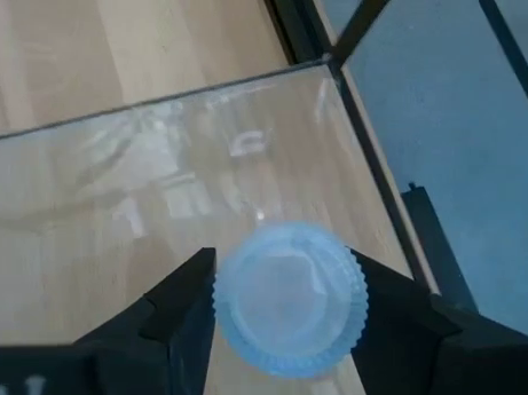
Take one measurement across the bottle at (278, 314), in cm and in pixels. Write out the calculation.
Physical size ≈ 3.3 cm
Endpoints: (238, 353), (347, 248)
Size in pixels = √((347 - 238)² + (353 - 248)²) = 151 px
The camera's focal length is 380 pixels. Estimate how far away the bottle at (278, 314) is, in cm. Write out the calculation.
Distance from the camera = focal length · physical size / size in pixels = 380 · 3.3 / 151 = 8.3 cm
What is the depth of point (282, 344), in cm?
7.8
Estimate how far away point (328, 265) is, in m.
0.08
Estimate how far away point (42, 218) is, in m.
0.14
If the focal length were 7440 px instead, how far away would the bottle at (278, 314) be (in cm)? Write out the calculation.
Distance from the camera = focal length · physical size / size in pixels = 7440 · 3.3 / 151 = 162.6 cm
